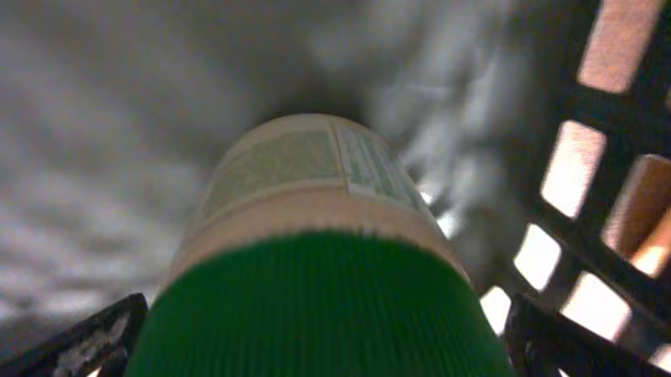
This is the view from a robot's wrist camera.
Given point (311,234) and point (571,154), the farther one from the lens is point (571,154).
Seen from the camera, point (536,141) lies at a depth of 10.5cm.
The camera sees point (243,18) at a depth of 9.3cm.
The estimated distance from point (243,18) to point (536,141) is 9.4cm.
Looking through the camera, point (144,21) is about 9.2cm away.
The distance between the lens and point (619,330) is 8.4cm.
